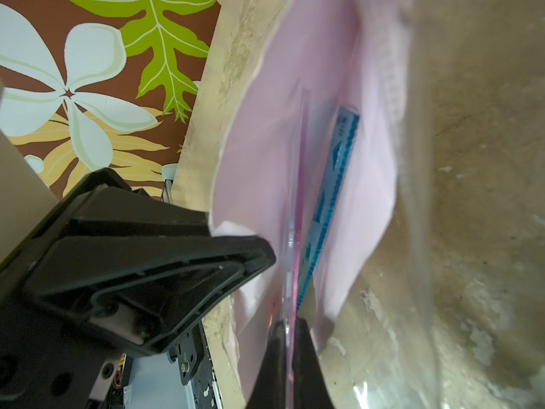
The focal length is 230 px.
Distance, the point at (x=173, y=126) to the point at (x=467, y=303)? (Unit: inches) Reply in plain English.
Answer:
Roughly 22.3 inches in a straight line.
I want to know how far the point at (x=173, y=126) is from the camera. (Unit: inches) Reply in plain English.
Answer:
I'd say 20.8 inches.
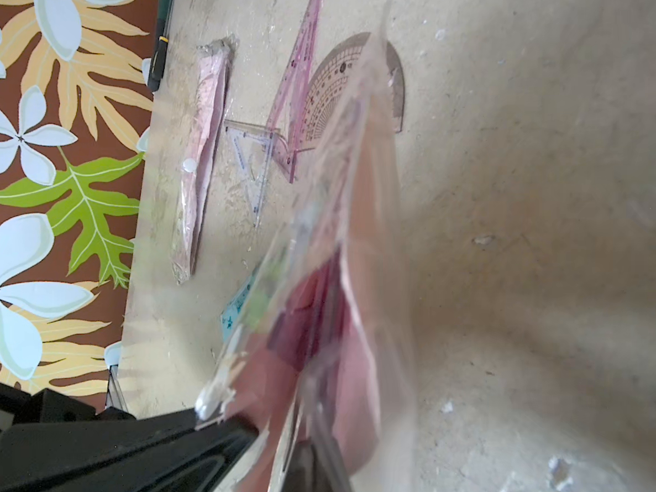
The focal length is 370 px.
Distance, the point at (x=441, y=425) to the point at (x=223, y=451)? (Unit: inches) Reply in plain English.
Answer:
Roughly 3.2 inches in a straight line.
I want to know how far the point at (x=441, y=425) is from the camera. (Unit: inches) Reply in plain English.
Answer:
I'd say 5.7 inches.
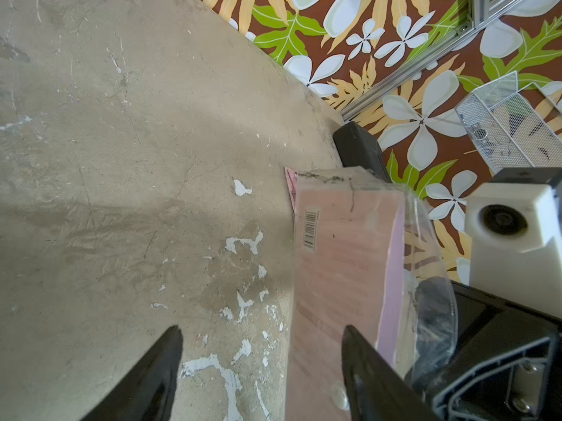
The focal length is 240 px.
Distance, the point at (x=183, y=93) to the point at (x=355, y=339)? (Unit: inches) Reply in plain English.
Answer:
Roughly 11.5 inches in a straight line.
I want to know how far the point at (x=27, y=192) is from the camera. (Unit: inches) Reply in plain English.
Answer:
I'd say 5.4 inches.
